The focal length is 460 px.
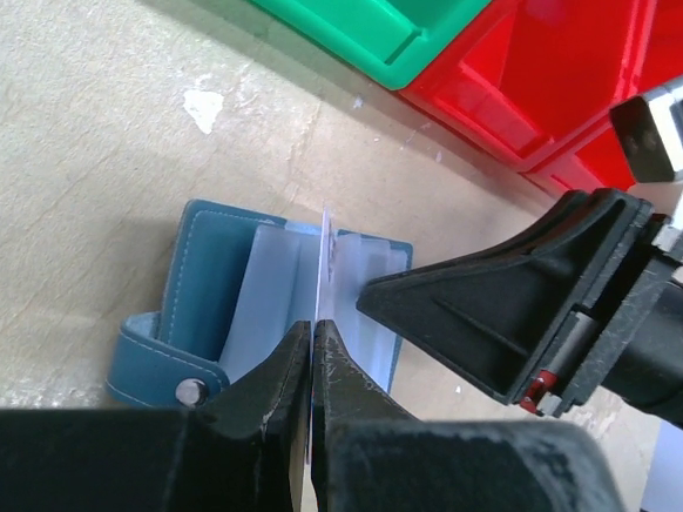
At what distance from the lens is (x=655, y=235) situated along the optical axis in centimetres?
17.2

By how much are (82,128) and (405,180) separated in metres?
0.17

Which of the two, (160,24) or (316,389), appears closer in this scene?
(316,389)

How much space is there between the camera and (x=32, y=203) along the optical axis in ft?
0.51

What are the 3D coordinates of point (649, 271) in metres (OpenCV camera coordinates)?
(0.118, 0.006, 0.174)

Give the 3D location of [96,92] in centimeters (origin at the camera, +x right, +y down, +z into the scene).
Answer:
(-8.8, -5.9, 16.3)

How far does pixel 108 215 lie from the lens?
6.71 inches

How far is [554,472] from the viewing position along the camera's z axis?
0.03m

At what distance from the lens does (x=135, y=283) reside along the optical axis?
18.0cm

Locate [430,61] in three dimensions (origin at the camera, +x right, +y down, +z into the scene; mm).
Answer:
(40, -87, 204)

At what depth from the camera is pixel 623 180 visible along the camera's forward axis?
34.5cm

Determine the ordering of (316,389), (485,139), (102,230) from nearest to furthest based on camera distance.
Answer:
(316,389)
(102,230)
(485,139)

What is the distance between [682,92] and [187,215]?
203mm

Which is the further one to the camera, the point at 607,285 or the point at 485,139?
the point at 485,139

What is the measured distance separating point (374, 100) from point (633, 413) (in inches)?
22.12

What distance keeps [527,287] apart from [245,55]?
158 millimetres

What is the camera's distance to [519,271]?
199 mm

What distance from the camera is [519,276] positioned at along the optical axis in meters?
0.20

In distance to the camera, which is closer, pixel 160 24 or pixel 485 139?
pixel 160 24

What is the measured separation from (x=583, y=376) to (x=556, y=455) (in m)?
0.18

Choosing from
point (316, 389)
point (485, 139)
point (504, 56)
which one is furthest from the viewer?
point (504, 56)

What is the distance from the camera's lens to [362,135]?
243 millimetres

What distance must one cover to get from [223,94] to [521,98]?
200 mm
